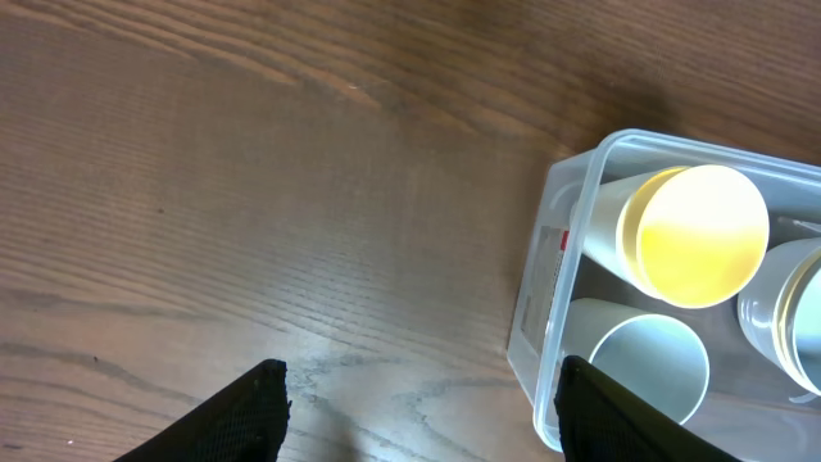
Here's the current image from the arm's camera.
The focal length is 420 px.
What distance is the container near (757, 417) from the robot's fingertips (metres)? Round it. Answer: Approximately 0.41 meters.
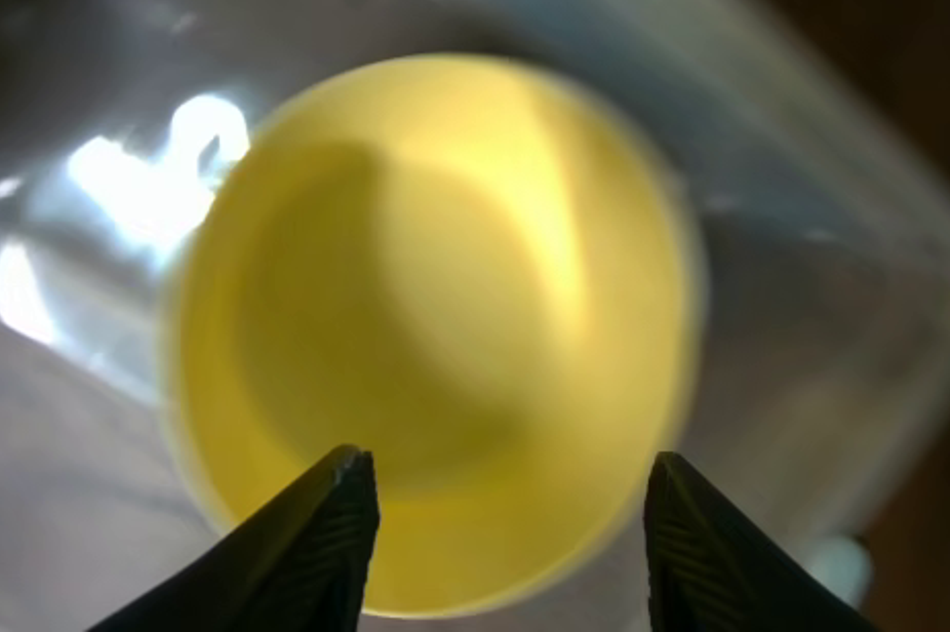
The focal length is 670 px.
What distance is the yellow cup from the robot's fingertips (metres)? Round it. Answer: Approximately 0.09 meters.
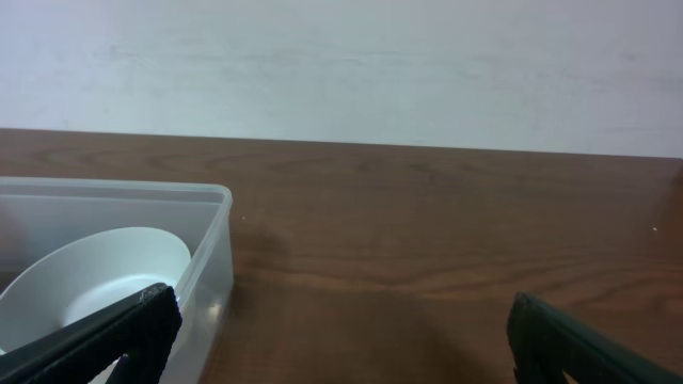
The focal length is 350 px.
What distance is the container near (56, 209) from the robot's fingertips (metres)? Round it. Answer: Approximately 0.32 meters.
